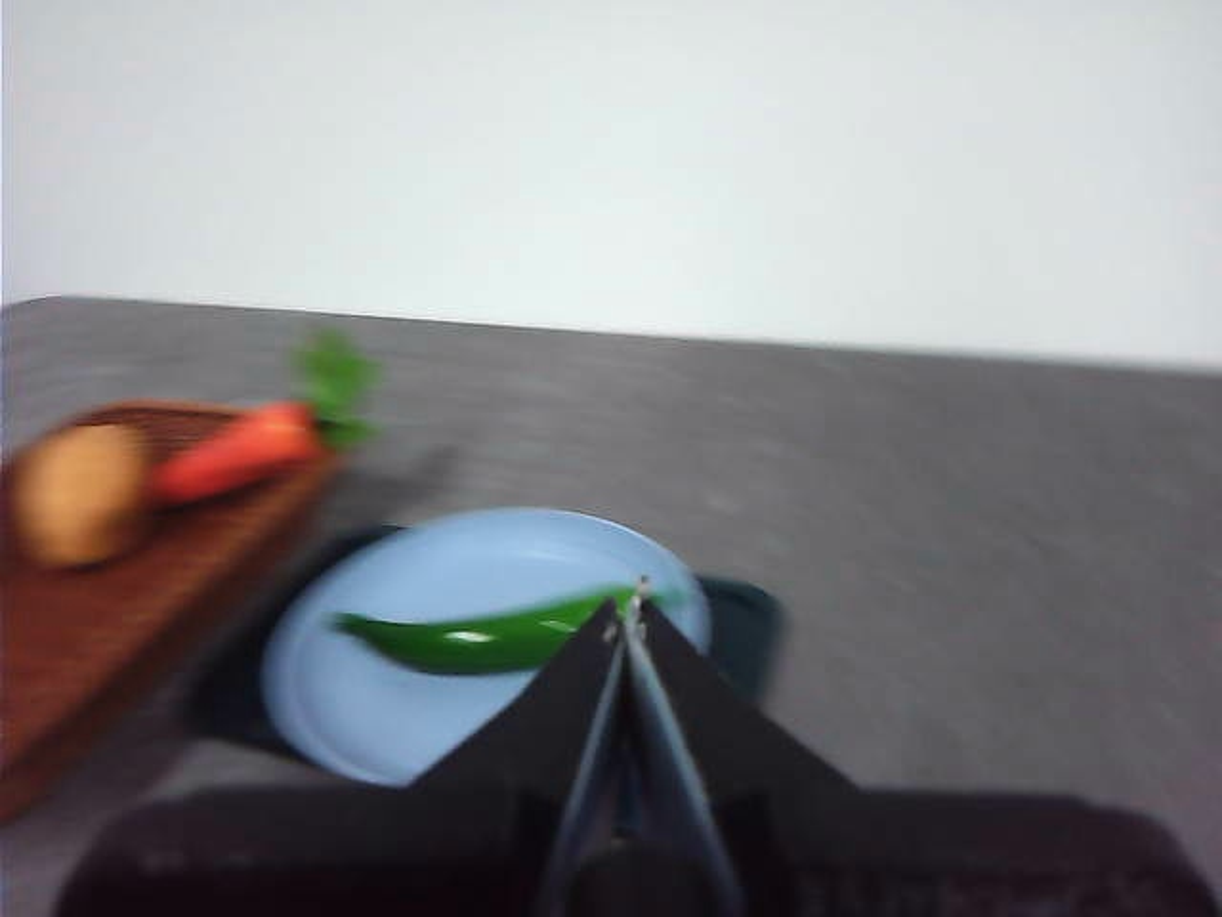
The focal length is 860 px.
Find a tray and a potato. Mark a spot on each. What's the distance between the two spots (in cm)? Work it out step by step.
Tray: at (159, 597), depth ~ 39.2 cm
Potato: at (83, 482), depth ~ 46.5 cm
Offset across the image ~ 9.4 cm
Depth offset = 46.5 - 39.2 = 7.3 cm
Straight-line distance = sqrt(offset across the image**2 + depth offset**2) = sqrt(9.4**2 + 7.3**2) = 11.9 cm
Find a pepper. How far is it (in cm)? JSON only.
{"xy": [510, 640], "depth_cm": 41.0}
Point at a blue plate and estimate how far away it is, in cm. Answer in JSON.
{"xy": [367, 717], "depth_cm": 40.0}
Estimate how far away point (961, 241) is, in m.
0.68
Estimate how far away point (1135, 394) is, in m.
0.65
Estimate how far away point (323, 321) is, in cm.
84.8
